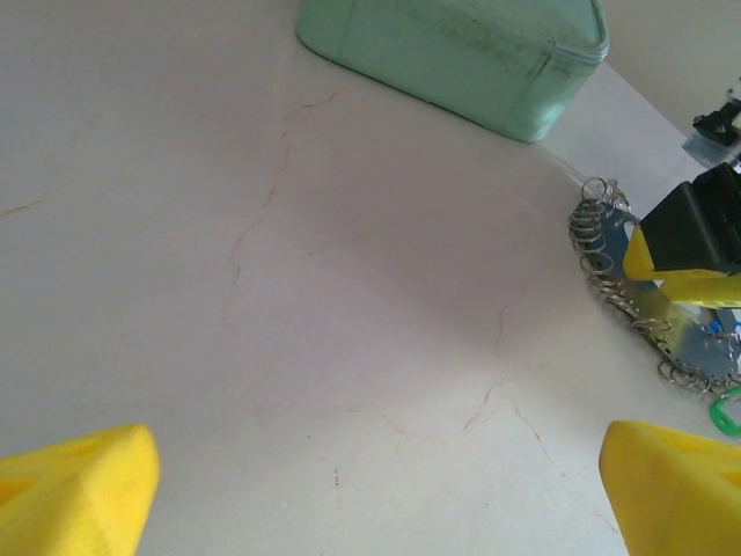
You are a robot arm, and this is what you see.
how much do we shift the wrist sideways to center the fingers on the blue key @ [716, 328]
right by 0.259 metres

Advance the TCP 0.09 metres along its approach direction: would it remain short of the blue key @ [716, 328]? Answer yes or no.
yes

